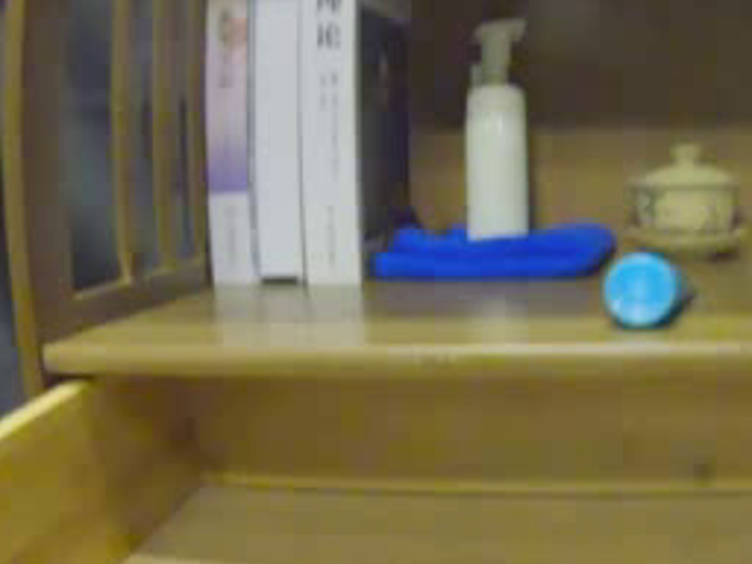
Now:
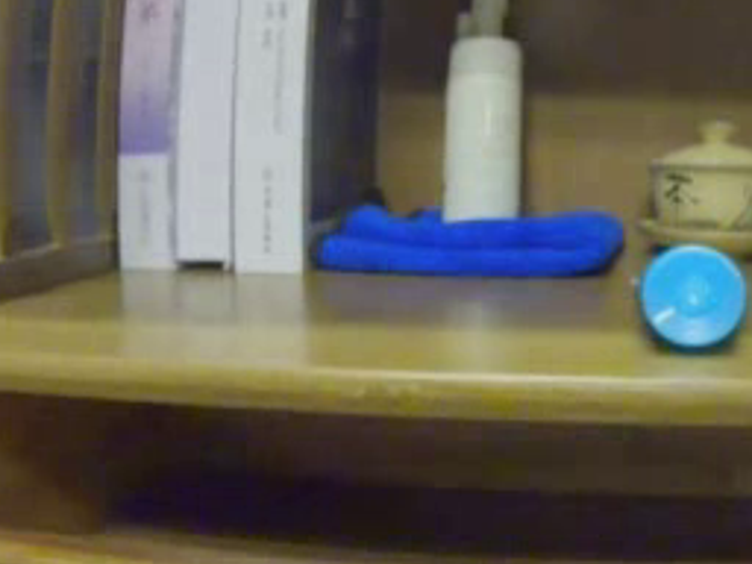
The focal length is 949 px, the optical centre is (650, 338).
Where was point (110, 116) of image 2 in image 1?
[199, 163]
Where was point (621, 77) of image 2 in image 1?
[608, 109]
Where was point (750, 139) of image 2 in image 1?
[713, 159]
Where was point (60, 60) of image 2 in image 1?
[158, 119]
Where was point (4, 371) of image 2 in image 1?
[145, 360]
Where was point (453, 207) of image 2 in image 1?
[475, 225]
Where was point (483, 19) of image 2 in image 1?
[491, 69]
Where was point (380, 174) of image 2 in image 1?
[415, 198]
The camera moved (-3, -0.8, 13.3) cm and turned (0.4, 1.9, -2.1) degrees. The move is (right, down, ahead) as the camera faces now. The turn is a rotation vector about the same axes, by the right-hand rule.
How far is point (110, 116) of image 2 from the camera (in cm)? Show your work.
In image 1: (199, 163)
Lens distortion: too large to triangulate
Estimated depth ≈ 41.8 cm
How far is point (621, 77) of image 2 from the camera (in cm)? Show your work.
In image 1: (608, 109)
Lens distortion: too large to triangulate
Estimated depth ≈ 57.9 cm
